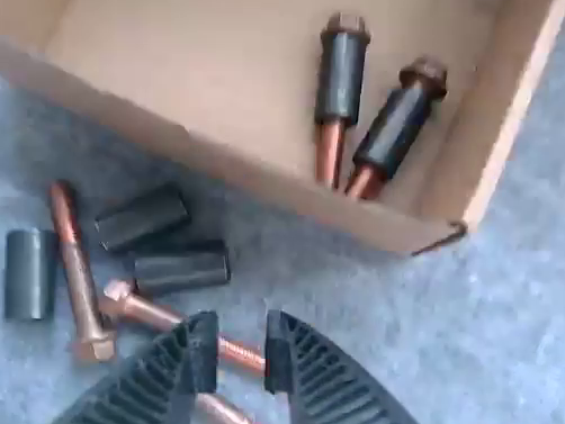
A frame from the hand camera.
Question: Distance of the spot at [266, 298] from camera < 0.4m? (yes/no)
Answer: yes

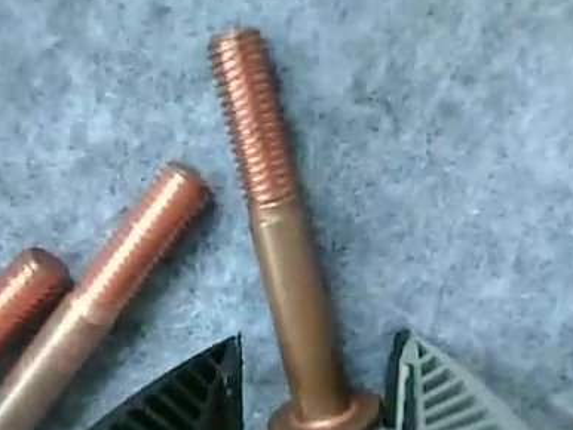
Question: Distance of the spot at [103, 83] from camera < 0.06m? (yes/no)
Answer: no

